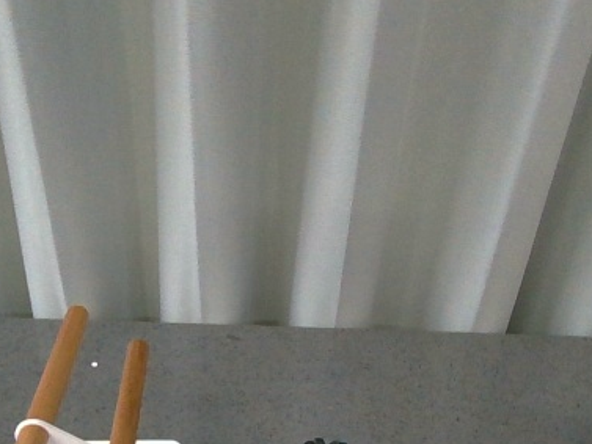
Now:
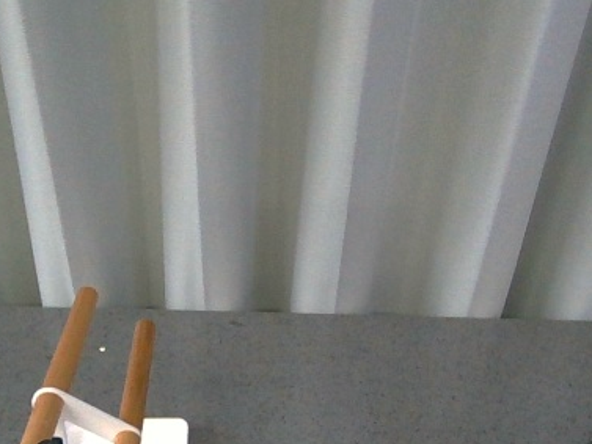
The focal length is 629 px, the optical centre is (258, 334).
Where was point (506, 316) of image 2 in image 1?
[511, 331]
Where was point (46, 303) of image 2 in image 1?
[37, 314]
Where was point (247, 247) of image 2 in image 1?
[245, 258]
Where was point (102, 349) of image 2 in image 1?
[94, 364]
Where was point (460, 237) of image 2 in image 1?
[466, 250]
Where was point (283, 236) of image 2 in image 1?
[283, 247]
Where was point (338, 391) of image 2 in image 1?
[338, 411]
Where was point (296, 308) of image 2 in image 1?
[295, 321]
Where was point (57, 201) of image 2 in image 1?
[48, 210]
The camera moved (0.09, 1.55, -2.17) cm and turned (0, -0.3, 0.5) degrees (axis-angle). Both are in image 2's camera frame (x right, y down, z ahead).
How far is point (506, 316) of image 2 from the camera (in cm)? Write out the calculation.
Same point in image 1: (511, 331)
Lens distortion: small
Without the rotation = (511, 331) rotated by (0, 0.3, -0.5) degrees = (515, 329)
Parallax in y = 329 - 316 = 13 px
Pixels from centre = 329 - 334 = -5 px
Depth = (focal length * move down - pixels from centre * move ahead) / parallax = (629 * 1.55 - (-5) * (-2.17)) / 13 = (974.95 - 10.85) / 13 = 964.1 / 13 = 74.2 cm
